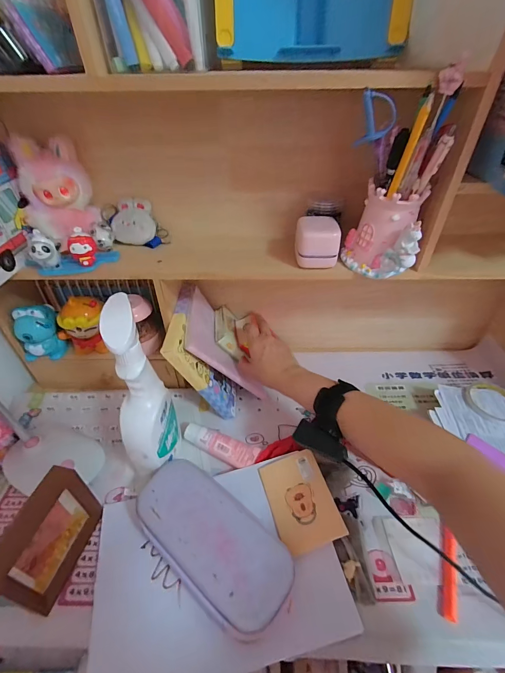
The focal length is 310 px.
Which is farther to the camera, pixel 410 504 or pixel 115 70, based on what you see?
pixel 410 504

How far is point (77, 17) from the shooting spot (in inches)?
11.30

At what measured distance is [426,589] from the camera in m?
0.387

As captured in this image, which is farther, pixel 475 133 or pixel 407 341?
pixel 407 341

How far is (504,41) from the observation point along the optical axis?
29.2cm

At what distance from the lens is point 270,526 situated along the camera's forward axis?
41.7cm

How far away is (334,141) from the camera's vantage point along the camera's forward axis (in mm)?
447

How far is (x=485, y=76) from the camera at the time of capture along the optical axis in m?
0.311

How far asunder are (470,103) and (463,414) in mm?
453

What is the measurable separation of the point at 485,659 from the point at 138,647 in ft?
1.274

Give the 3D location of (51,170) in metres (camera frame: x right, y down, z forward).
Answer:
(-0.293, -0.241, 0.456)

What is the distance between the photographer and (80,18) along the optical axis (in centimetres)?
28.7

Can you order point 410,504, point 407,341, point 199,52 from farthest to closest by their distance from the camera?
point 407,341 → point 410,504 → point 199,52

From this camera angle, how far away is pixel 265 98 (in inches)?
17.67

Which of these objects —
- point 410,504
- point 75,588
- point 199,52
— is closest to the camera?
point 199,52

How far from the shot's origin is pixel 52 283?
59.2 centimetres

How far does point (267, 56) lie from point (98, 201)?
319 millimetres

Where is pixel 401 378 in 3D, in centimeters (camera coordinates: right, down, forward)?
(30.4, 8.7, 64.1)

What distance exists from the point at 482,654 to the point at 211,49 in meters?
0.747

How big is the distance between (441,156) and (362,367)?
400mm

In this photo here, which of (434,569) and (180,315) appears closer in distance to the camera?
(434,569)

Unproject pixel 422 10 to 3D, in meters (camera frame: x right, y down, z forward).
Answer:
(0.175, -0.335, 0.321)

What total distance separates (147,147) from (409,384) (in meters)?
0.631
